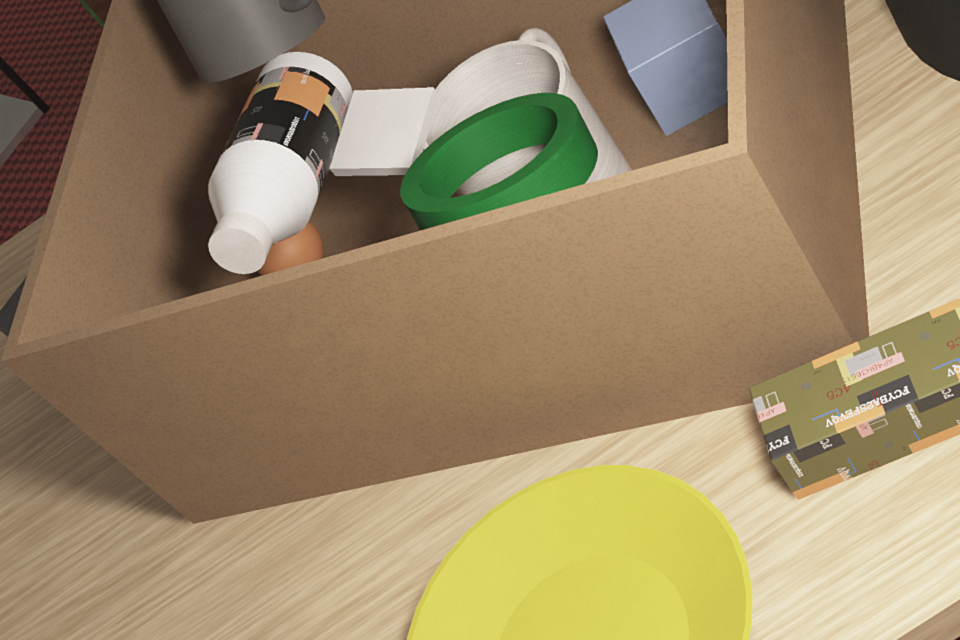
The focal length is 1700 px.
Find the depth of the bottle at pixel (x=276, y=158). Answer: About 88.5 centimetres
Give the 3D distance separating the block at pixel (x=673, y=57) and the bottle at pixel (x=276, y=158). Answer: About 22.7 centimetres
Is the spot at (x=390, y=183) at a shallower depth than the tile at pixel (x=384, y=131)? Answer: No
Which is the far one, the block at pixel (x=673, y=57) or the spot at (x=41, y=129)? Answer: The spot at (x=41, y=129)
what depth is the spot at (x=382, y=480) at Answer: About 92.7 centimetres
How far is the tile at pixel (x=384, y=131) located from the spot at (x=382, y=480)? Answer: About 19.1 centimetres
